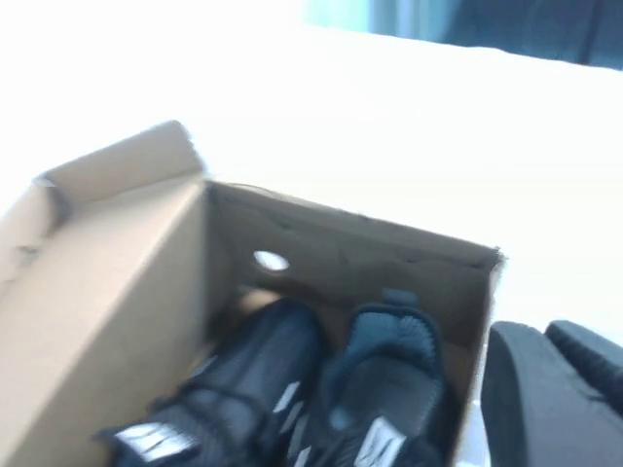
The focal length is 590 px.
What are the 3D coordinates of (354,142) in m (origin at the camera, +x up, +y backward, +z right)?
(0.111, -0.633, 0.050)

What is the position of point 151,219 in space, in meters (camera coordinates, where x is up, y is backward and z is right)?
(0.019, -0.408, -0.108)

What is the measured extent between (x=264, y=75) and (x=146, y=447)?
0.52m

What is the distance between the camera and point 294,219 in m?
0.40

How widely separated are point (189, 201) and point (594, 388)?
34.9 centimetres

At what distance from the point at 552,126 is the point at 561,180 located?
8.0 centimetres

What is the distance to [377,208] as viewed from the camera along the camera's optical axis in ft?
1.86

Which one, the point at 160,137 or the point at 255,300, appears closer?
the point at 160,137

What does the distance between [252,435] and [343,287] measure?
0.433 feet

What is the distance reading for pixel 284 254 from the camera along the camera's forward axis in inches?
17.47

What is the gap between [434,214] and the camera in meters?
0.56

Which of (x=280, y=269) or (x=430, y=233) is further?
(x=280, y=269)

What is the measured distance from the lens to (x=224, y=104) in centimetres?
70.0

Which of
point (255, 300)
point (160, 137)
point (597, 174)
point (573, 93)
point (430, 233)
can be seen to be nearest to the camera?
point (430, 233)

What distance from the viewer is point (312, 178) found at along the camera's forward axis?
60.4cm

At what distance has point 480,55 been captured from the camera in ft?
2.33

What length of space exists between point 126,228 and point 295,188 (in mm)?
217

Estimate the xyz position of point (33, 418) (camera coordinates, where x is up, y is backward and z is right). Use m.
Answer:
(-0.092, -0.318, -0.147)

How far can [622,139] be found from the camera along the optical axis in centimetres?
59.3

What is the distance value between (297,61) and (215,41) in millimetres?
127

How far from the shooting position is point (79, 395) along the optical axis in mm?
343

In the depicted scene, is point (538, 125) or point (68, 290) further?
point (538, 125)

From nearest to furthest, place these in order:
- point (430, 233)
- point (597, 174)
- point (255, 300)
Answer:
point (430, 233) → point (255, 300) → point (597, 174)
